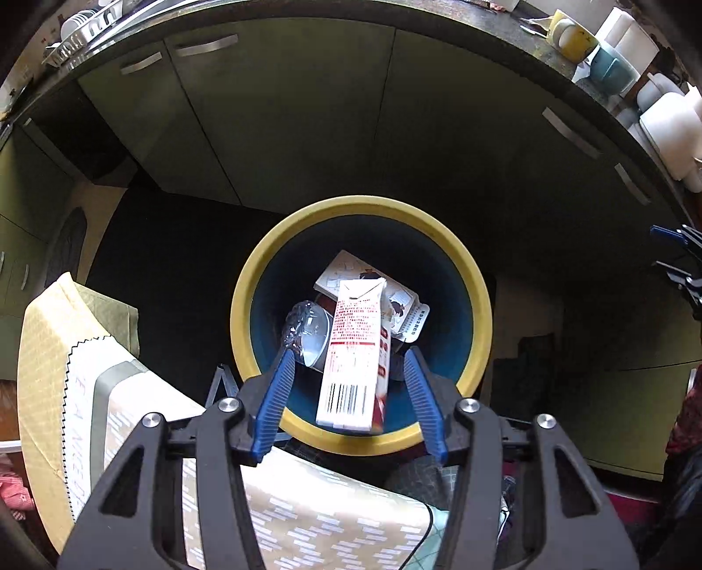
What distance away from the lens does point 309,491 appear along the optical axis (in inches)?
5.76

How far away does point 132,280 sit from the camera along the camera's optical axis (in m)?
0.84

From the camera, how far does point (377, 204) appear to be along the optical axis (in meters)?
0.24

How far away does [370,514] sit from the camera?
0.14 metres

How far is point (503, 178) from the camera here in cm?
44.6

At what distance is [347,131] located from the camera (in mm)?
460

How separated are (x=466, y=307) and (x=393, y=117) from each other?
0.35 metres

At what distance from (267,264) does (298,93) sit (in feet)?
1.16

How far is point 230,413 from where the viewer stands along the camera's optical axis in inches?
2.73

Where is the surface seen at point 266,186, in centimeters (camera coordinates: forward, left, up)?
(73.6, 24.2, 30.4)

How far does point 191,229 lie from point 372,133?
77.8 centimetres

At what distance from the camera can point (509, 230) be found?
60.8 cm

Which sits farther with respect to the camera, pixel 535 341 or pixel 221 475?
pixel 535 341

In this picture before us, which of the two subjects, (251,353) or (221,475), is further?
(251,353)

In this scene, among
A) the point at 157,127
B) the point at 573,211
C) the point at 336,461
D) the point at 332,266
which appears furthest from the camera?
the point at 157,127

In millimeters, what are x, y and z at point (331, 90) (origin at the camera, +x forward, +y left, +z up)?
(365, 28, 334)

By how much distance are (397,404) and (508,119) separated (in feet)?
1.44
